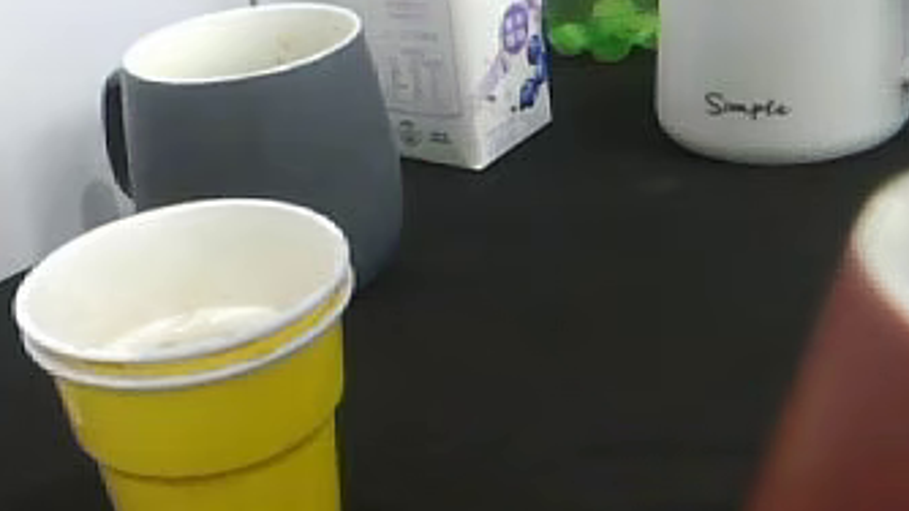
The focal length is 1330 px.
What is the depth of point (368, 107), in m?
0.435
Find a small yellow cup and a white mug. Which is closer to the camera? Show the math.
Small yellow cup: pixel (200, 411), depth ≈ 27.0 cm
White mug: pixel (790, 12), depth ≈ 46.3 cm
Depths: 27.0 < 46.3
Answer: small yellow cup
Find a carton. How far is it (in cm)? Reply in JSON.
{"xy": [453, 12], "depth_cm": 50.6}
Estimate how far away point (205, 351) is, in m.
0.264
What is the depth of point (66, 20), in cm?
50.6
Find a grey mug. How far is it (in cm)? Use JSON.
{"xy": [254, 137], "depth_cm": 41.5}
